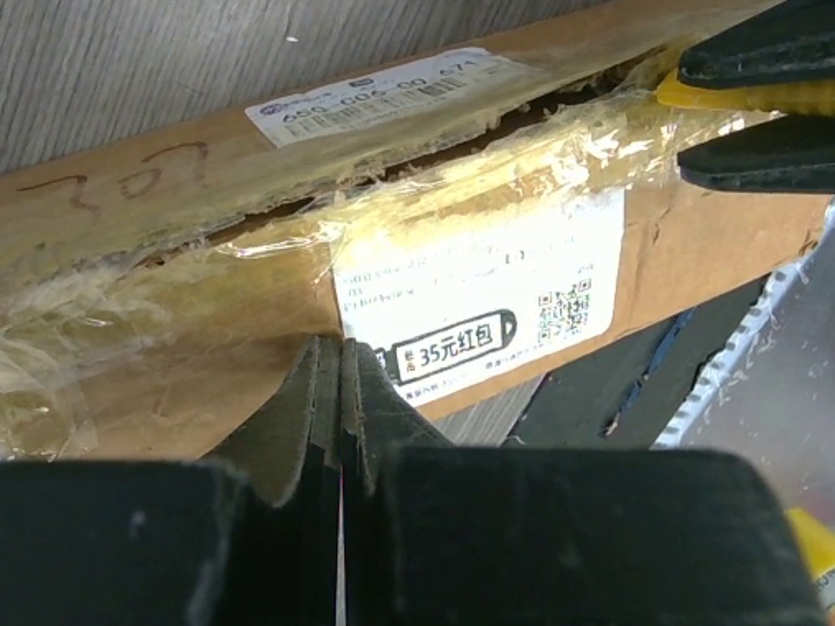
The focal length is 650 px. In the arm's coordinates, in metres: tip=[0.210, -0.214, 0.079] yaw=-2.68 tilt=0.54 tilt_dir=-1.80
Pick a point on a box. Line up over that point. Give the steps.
Box: pixel (473, 210)
Going straight down, the gripper lands at: (260, 236)
Offset right in the image: about 0.031 m
Offset up in the image: about 0.031 m
Image right, in the arm's axes = (cos(yaw), sin(yaw)) = (cos(-2.68), sin(-2.68)) = (-0.895, -0.445)
Image up, in the arm's axes = (-sin(yaw), cos(yaw)) = (0.445, -0.895)
Move = offset right * image right + offset up * image up = 0.031 * (-0.895, -0.445) + 0.031 * (0.445, -0.895) = (-0.014, -0.042) m
Target = tip + move = (0.210, -0.214) + (-0.014, -0.042) = (0.196, -0.256) m
Length of the move = sqrt((-0.014)^2 + (-0.042)^2) = 0.044 m
Lined up already (within 0.02 m)? 0.044 >= 0.02, so no
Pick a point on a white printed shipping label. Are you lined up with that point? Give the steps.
White printed shipping label: pixel (466, 308)
Going straight down, the gripper lands at: (260, 236)
Offset right in the image: about 0.032 m
Offset up in the image: about 0.005 m, ignoring height (the point only appears below the landing spot because of the viewpoint)
Image right, in the arm's axes = (cos(yaw), sin(yaw)) = (cos(-2.68), sin(-2.68)) = (-0.895, -0.445)
Image up, in the arm's axes = (-sin(yaw), cos(yaw)) = (0.445, -0.895)
Move = offset right * image right + offset up * image up = 0.032 * (-0.895, -0.445) + 0.005 * (0.445, -0.895) = (-0.026, -0.019) m
Target = tip + move = (0.210, -0.214) + (-0.026, -0.019) = (0.184, -0.233) m
Length of the move = sqrt((-0.026)^2 + (-0.019)^2) = 0.032 m
Lined up (within 0.02 m)? 0.032 >= 0.02, so no
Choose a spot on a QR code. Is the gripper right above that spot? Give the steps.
QR code: pixel (560, 308)
Going straight down, the gripper lands at: (260, 236)
Offset right in the image: about 0.060 m
Offset up in the image: about 0.000 m
Image right, in the arm's axes = (cos(yaw), sin(yaw)) = (cos(-2.68), sin(-2.68)) = (-0.895, -0.445)
Image up, in the arm's axes = (-sin(yaw), cos(yaw)) = (0.445, -0.895)
Move = offset right * image right + offset up * image up = 0.060 * (-0.895, -0.445) + 0.000 * (0.445, -0.895) = (-0.054, -0.027) m
Target = tip + move = (0.210, -0.214) + (-0.054, -0.027) = (0.156, -0.241) m
Length of the move = sqrt((-0.054)^2 + (-0.027)^2) = 0.060 m
Lined up (within 0.02 m)? 0.060 >= 0.02, so no
